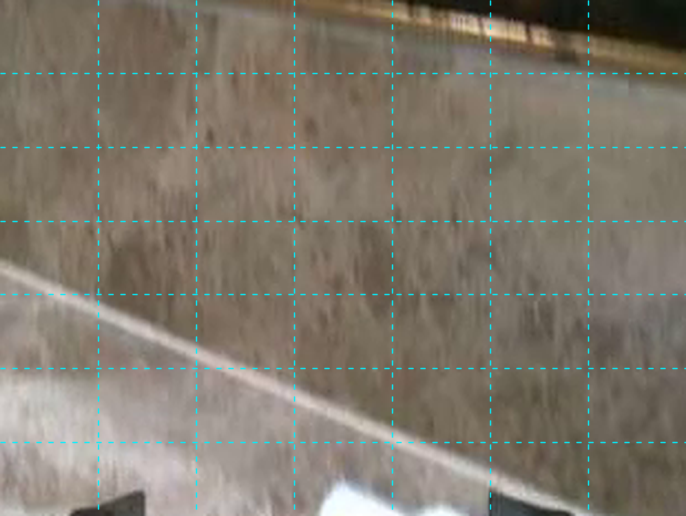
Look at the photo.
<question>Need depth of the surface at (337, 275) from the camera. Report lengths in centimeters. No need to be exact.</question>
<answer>about 29 cm</answer>
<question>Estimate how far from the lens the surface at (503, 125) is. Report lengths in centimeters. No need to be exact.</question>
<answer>about 24 cm</answer>
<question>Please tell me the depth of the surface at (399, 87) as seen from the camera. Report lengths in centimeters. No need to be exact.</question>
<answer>about 25 cm</answer>
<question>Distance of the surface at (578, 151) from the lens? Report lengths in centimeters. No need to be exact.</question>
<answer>about 24 cm</answer>
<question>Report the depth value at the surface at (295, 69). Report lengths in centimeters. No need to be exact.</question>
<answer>about 27 cm</answer>
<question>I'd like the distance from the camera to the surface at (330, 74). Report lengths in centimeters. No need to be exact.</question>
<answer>about 26 cm</answer>
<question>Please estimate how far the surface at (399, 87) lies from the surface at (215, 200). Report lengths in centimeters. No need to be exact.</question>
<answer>about 9 cm</answer>
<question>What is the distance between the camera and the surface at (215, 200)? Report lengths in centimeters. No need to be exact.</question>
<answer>about 30 cm</answer>
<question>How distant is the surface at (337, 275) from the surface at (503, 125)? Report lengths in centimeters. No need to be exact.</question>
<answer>about 8 cm</answer>
